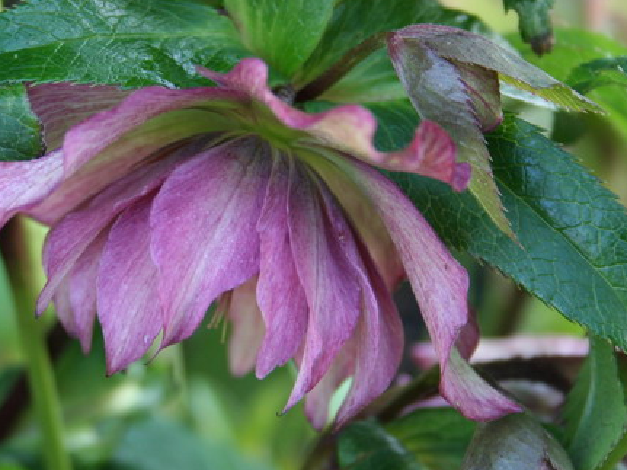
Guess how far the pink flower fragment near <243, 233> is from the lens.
0.224 m.

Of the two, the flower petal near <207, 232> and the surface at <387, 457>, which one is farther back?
The surface at <387, 457>.

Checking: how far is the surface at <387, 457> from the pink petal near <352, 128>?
0.068 m.

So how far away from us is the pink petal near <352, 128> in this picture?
0.204 m.

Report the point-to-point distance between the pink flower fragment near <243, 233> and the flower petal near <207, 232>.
0.005 m.

